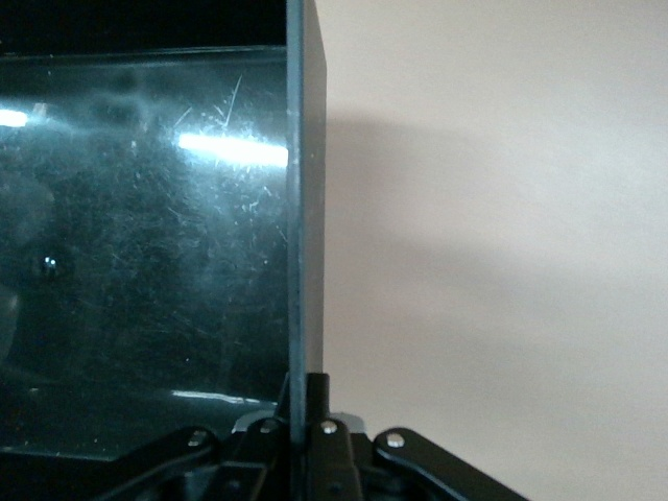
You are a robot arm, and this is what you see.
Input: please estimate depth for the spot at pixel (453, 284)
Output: Estimated at 31.9 centimeters.
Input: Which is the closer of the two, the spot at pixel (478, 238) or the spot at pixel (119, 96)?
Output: It's the spot at pixel (119, 96).
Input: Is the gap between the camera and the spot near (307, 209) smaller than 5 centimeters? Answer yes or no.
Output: No.
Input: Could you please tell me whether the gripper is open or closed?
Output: It looks closed, or nearly so.
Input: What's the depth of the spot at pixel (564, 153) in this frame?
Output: 29.9 centimeters, roughly.
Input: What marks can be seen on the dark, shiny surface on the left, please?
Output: It is covered in fine scratches and scuffs.
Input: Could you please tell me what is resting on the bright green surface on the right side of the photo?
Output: The surface on the right isn't bright green; it is a pale beige or off-white.
